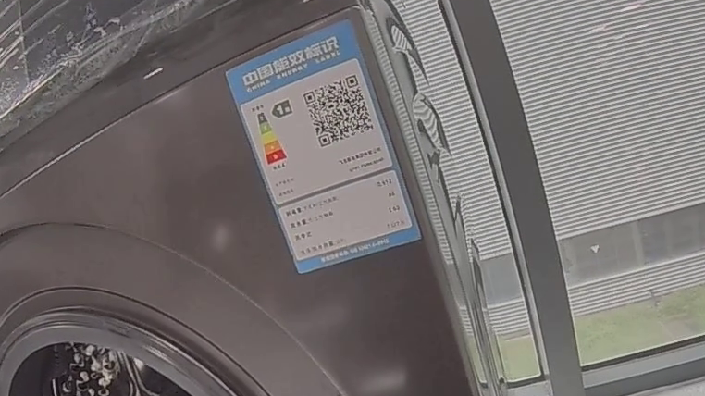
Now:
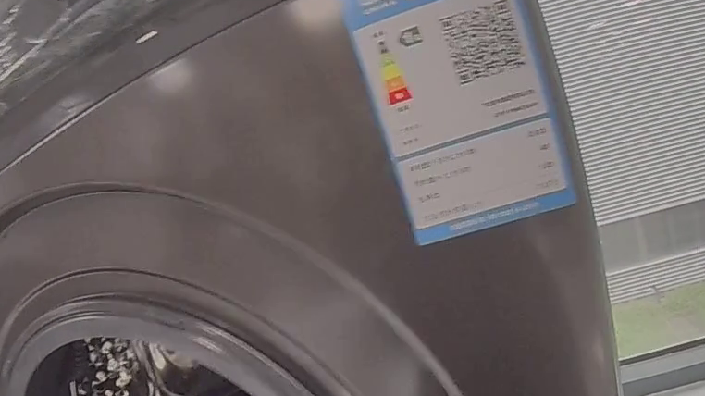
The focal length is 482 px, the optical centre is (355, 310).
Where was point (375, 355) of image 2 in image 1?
[276, 360]
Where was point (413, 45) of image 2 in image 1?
[284, 116]
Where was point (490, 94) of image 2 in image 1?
[346, 153]
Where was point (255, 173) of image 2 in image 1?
[175, 216]
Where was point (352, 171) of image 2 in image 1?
[246, 216]
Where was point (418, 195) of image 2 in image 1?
[295, 234]
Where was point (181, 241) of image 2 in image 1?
[126, 267]
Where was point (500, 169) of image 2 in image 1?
[357, 213]
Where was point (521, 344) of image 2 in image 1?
[387, 353]
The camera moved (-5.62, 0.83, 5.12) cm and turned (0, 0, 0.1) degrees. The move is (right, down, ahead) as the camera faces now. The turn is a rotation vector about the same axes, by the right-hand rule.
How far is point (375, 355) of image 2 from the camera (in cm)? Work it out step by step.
Same point in image 1: (276, 360)
Lens distortion: small
With the camera's turn undone = (276, 360) rotated by (0, 0, -0.1) degrees = (276, 360)
Disparity in x = 276 - 375 = -99 px
Pixels from centre = 276 - 355 = -79 px
Depth = (focal length · move right - pixels from centre · move ahead) / disparity = (482 · (-5.62) - (-79) · 5.12) / (-99) = (-2708.84 - (-404.48)) / (-99) = -2304.36 / (-99) = 23.3 cm
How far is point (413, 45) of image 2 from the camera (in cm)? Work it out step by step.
Same point in image 1: (284, 116)
Lens distortion: too large to triangulate
Estimated depth ≈ 17.1 cm
